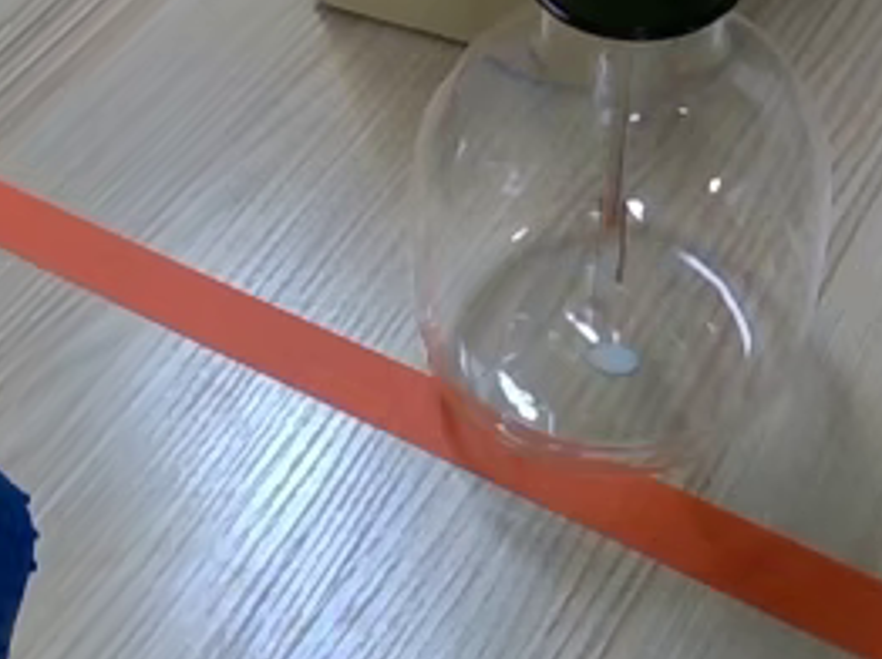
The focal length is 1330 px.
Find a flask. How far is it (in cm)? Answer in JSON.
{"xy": [624, 169], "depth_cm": 26.2}
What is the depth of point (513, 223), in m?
0.274
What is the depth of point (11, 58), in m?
0.420
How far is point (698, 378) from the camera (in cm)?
32.0
